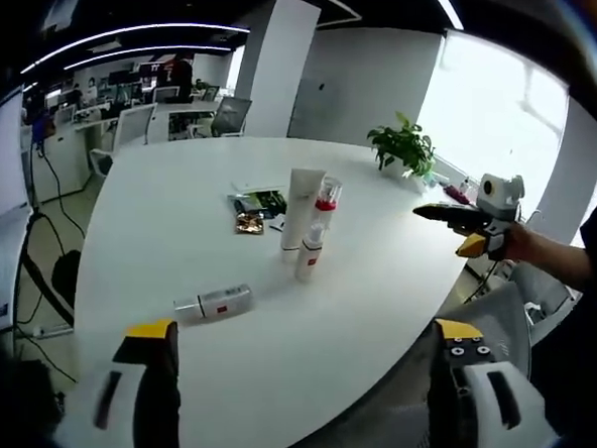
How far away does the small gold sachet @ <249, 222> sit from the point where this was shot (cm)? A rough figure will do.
I'd estimate 48cm.
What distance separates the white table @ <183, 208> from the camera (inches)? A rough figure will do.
Estimated at 19in.
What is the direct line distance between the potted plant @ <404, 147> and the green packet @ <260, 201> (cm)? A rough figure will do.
Straight line: 82cm.
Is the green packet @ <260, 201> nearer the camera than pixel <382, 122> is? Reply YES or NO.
YES.
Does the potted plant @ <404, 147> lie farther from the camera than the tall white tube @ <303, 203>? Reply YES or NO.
YES.
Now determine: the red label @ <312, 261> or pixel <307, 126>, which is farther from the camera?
Pixel <307, 126>, it's more distant.
